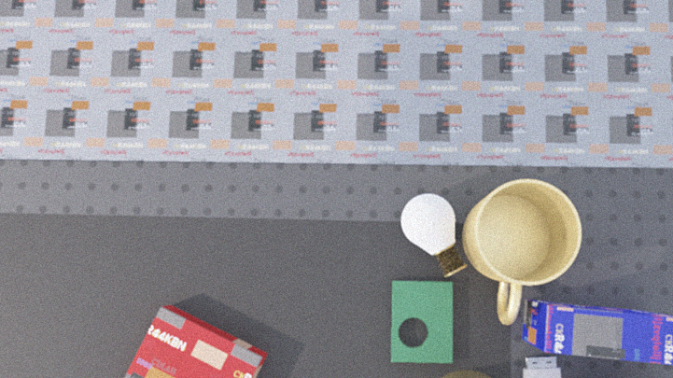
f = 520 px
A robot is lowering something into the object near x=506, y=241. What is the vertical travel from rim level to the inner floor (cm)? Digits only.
8
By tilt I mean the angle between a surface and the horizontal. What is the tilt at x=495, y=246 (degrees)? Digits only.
0
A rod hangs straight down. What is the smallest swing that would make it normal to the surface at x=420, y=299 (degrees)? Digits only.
0
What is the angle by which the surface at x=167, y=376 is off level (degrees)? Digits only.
0
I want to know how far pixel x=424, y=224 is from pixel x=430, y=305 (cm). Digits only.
9
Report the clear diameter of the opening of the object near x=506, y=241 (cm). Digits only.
9
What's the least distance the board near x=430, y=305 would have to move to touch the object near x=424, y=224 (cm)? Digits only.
1
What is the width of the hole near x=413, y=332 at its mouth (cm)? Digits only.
3
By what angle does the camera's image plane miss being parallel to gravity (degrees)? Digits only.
79
